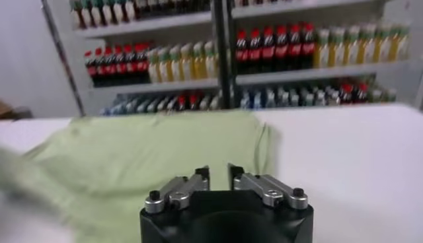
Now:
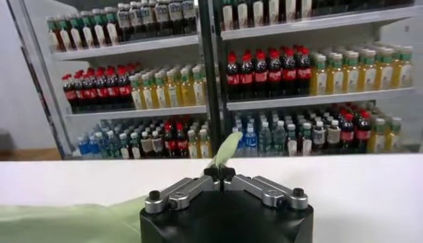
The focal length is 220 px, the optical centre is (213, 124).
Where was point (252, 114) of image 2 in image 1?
[259, 88]
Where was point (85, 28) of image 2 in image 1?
[105, 7]
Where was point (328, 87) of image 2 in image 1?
[330, 61]
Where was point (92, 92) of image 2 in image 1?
[112, 68]
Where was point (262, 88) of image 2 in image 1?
[268, 62]
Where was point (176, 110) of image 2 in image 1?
[189, 85]
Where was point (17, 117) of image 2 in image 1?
[37, 94]
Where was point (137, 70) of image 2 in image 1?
[152, 47]
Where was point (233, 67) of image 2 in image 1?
[242, 43]
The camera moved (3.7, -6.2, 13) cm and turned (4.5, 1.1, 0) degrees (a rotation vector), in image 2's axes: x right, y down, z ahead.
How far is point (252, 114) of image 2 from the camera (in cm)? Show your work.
In image 1: (259, 88)
Lens distortion: small
With the camera's turn undone = (259, 88) rotated by (-4.5, -1.1, 0) degrees = (254, 106)
Disparity in y = 106 - 114 = -8 px, too small to triangulate
Estimated depth ≈ 141.4 cm
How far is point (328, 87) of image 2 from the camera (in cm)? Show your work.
In image 1: (330, 61)
Lens distortion: small
With the camera's turn undone = (330, 61) rotated by (-4.5, -1.1, 0) degrees = (322, 80)
Disparity in y = 80 - 87 = -7 px, too small to triangulate
Estimated depth ≈ 111.6 cm
